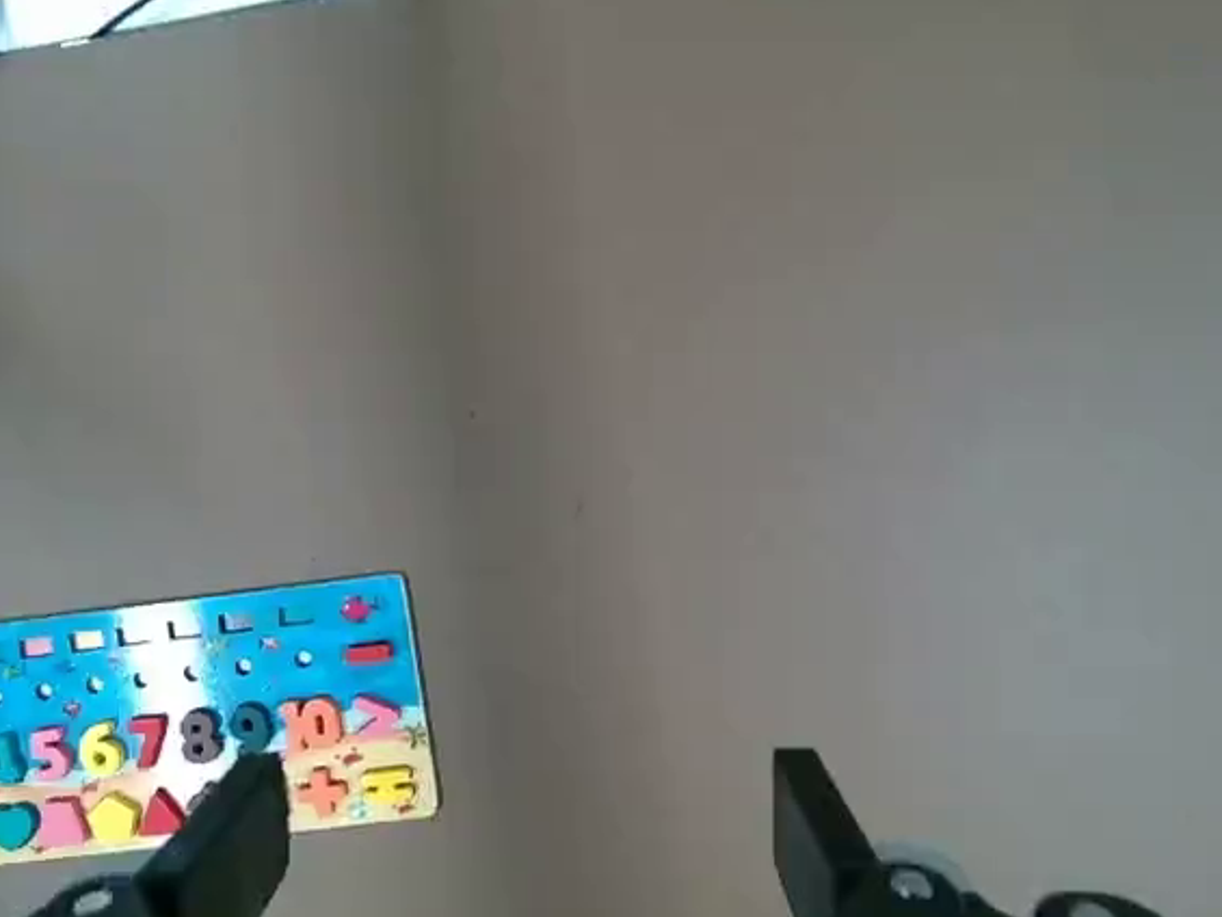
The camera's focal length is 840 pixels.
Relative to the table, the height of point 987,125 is 0.0cm.
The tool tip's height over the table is 43.3cm.
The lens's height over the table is 58.5cm.
